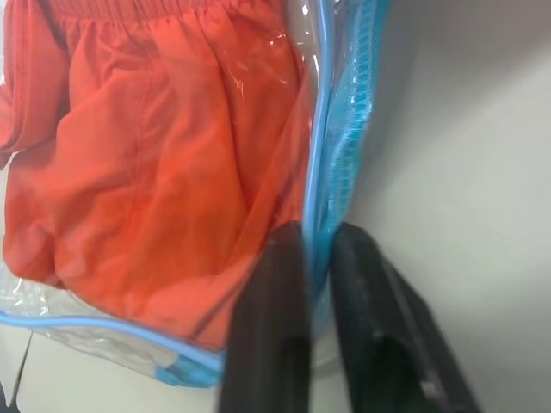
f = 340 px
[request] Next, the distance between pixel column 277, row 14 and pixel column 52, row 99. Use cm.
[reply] Estimated: 12.6 cm.
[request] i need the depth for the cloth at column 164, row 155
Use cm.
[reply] The depth is 13.5 cm.
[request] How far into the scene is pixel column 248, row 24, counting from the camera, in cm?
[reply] About 11.6 cm.
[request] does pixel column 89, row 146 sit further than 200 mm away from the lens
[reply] no
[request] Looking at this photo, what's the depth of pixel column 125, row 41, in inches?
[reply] It's roughly 5.7 in from the lens.
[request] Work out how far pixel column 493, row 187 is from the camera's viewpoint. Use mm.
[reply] Roughly 91 mm from the viewpoint.
